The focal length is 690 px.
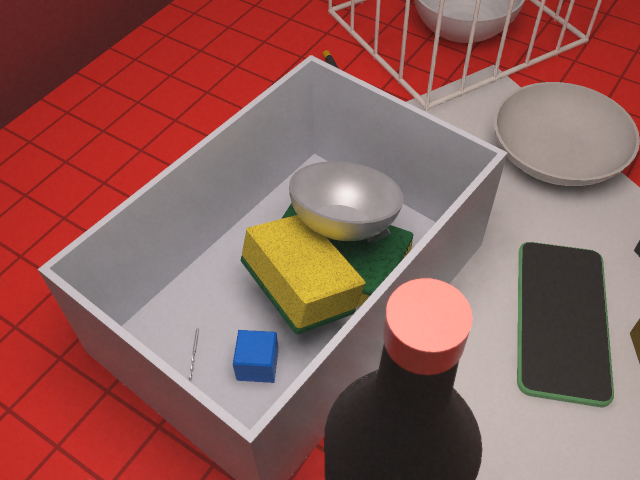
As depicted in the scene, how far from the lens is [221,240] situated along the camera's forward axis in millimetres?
639

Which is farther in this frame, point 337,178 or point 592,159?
point 592,159

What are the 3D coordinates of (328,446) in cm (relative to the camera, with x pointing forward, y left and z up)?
(32.6, -0.4, -9.8)

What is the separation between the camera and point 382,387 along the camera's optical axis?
0.273 meters

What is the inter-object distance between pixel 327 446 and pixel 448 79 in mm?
551

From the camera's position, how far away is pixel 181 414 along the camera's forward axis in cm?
47.9

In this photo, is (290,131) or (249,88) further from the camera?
(249,88)

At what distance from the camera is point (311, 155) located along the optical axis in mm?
703

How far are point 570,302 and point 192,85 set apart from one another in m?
0.467

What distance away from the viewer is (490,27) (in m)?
0.766

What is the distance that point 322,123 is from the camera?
0.663 meters

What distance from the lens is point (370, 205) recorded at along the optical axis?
585 mm

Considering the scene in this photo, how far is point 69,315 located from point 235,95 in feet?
1.142

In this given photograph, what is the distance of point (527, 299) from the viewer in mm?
588

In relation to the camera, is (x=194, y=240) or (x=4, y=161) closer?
(x=194, y=240)

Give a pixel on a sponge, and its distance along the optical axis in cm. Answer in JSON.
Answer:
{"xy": [301, 273], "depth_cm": 51.7}

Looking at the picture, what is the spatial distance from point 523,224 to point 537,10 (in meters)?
0.352

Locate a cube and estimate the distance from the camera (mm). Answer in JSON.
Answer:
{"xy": [256, 356], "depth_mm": 530}

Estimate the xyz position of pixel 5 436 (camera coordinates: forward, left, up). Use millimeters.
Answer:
(529, 242, -151)
